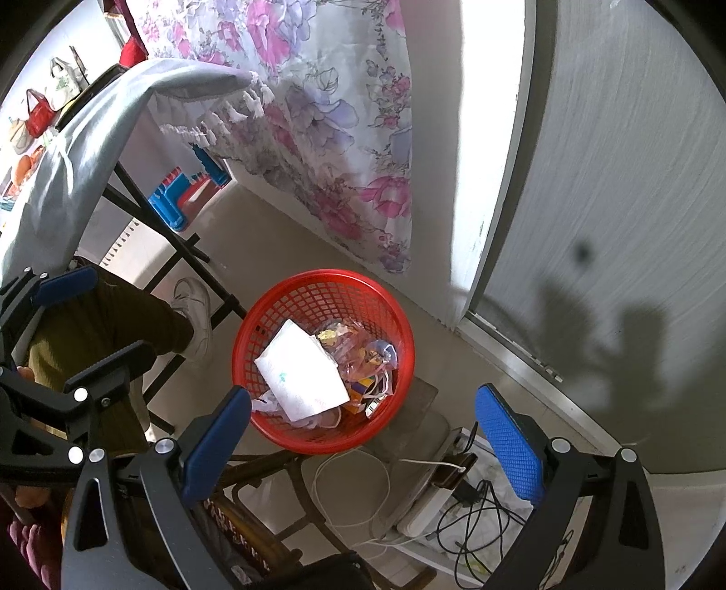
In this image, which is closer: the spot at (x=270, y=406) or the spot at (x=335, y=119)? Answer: spot at (x=335, y=119)
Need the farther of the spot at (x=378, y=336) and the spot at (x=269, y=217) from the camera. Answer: spot at (x=269, y=217)
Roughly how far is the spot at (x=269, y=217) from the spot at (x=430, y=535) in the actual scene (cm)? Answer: 113.1
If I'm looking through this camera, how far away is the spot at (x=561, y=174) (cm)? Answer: 22.0
